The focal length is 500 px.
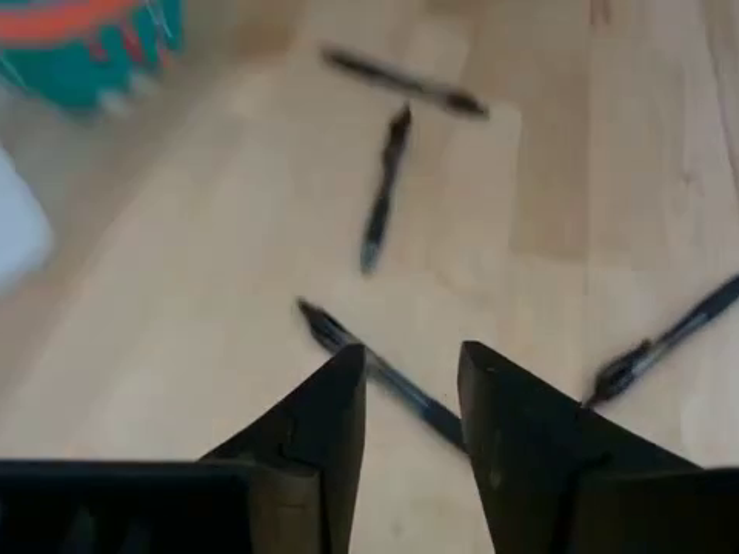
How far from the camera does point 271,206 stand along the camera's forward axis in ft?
1.039

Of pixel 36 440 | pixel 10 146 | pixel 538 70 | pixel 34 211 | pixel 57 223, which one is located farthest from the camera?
pixel 538 70

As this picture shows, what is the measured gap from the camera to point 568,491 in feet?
0.197

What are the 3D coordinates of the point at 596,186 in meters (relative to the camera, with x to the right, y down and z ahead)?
(0.148, -0.059, 0.326)

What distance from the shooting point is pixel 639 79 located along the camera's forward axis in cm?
38.3

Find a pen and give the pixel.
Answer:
(376, 367)

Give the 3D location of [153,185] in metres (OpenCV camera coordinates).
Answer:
(-0.142, -0.060, 0.326)

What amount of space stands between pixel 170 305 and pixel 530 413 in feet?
0.814

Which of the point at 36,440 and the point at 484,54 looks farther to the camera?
the point at 484,54

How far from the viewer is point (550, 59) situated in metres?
0.395

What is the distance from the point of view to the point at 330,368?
0.300 feet

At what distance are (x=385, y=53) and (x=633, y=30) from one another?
0.688ft

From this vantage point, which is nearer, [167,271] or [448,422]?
[448,422]

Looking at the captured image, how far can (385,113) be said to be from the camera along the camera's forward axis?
0.362 m

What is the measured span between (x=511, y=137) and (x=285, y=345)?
21.3cm

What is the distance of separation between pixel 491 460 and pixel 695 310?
0.247 meters

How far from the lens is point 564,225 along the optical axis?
0.310 m

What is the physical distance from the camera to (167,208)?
1.037ft
